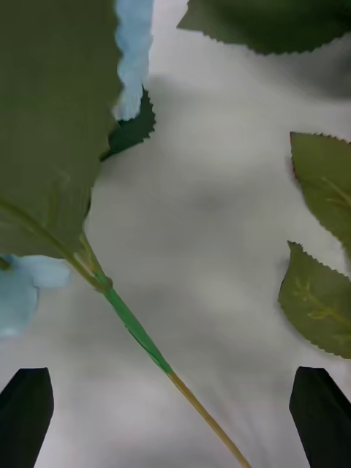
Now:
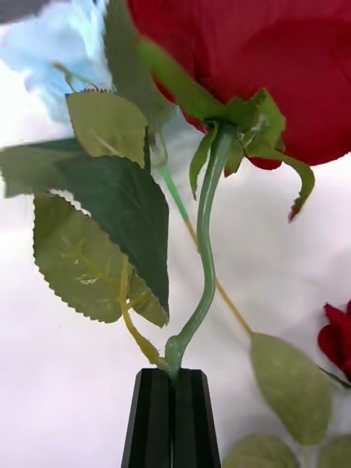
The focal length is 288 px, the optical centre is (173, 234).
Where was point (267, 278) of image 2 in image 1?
out of view
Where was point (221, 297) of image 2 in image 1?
out of view
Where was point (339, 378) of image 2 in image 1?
out of view
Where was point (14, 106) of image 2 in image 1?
out of view
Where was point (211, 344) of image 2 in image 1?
out of view
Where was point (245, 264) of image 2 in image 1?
out of view
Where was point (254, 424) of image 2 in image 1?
out of view
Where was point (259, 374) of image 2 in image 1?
out of view
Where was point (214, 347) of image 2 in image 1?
out of view
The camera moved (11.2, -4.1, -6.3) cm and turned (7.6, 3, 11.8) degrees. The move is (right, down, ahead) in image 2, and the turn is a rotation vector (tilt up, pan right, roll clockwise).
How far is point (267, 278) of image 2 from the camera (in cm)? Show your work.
In image 1: out of view, so can't triangulate
Depth by eye ≈ 21.7 cm
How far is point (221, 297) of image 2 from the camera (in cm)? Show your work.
In image 1: out of view, so can't triangulate
Depth by eye ≈ 21.2 cm
